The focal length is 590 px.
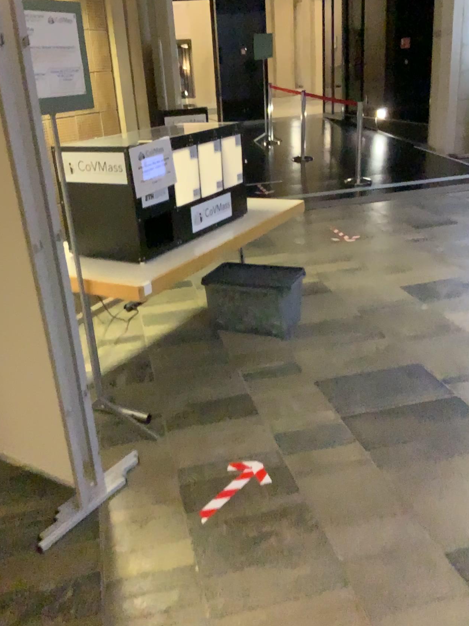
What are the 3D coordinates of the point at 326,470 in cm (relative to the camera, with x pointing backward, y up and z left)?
(-240, -63, -37)

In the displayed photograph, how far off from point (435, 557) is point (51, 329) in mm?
1477

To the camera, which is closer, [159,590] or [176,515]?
[159,590]

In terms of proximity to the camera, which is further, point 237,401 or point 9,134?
point 237,401

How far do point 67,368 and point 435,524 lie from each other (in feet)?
4.60

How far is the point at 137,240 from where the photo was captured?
108 inches

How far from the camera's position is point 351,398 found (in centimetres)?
290

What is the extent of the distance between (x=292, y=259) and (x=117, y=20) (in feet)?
7.33

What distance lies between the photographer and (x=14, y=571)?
2009mm

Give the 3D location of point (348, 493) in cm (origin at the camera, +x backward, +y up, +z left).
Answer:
(-227, -68, -43)

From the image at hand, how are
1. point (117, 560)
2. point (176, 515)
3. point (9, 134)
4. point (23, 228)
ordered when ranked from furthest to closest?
point (176, 515)
point (117, 560)
point (23, 228)
point (9, 134)

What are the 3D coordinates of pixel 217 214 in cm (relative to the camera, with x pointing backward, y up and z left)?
(-325, 54, 9)

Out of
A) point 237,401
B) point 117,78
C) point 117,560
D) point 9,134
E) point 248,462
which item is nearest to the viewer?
point 9,134

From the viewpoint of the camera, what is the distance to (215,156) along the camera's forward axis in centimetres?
316

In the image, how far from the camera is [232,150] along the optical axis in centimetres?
331

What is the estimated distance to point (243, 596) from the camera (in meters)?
1.86

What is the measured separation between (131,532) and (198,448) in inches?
21.4

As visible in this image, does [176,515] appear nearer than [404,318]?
Yes

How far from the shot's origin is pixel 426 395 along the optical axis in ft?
9.44

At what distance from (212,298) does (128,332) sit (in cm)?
59

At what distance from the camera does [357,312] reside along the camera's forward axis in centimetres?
386

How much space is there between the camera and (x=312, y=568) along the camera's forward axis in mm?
1938

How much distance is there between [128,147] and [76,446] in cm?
130
